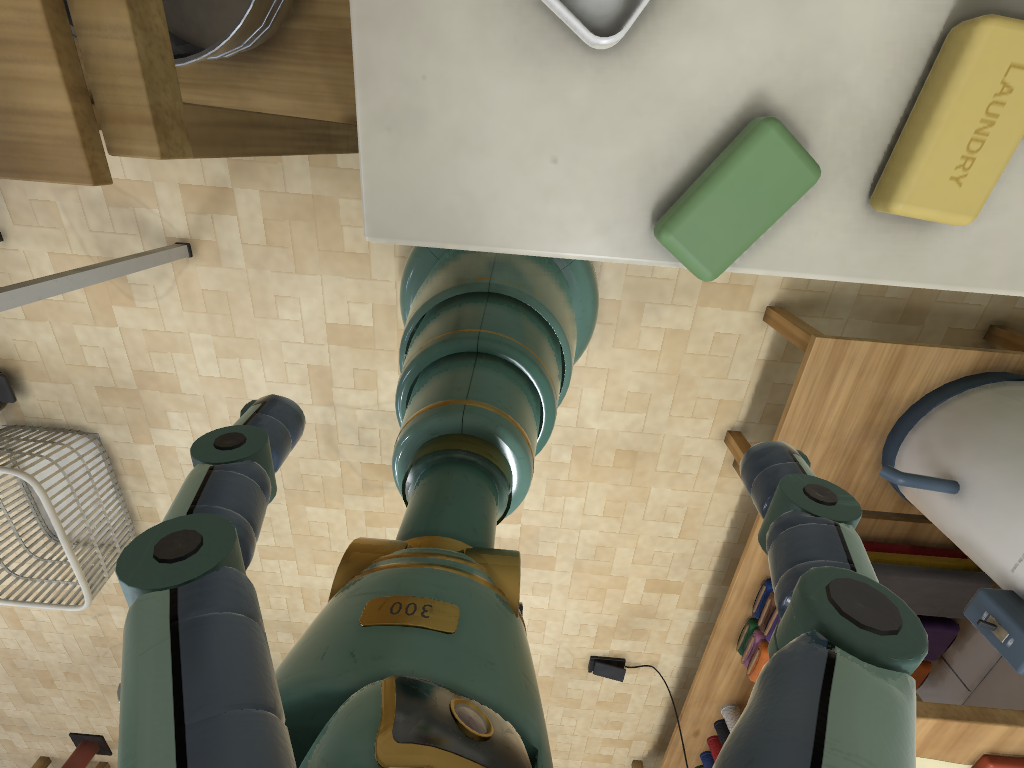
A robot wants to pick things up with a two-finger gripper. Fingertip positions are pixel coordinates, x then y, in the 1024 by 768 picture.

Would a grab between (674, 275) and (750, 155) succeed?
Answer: No

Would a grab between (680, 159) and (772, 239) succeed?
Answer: Yes

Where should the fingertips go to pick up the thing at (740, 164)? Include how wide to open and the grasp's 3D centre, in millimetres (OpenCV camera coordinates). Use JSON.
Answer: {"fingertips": [[687, 161], [761, 239]], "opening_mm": 72, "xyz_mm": [137, -117, 308]}

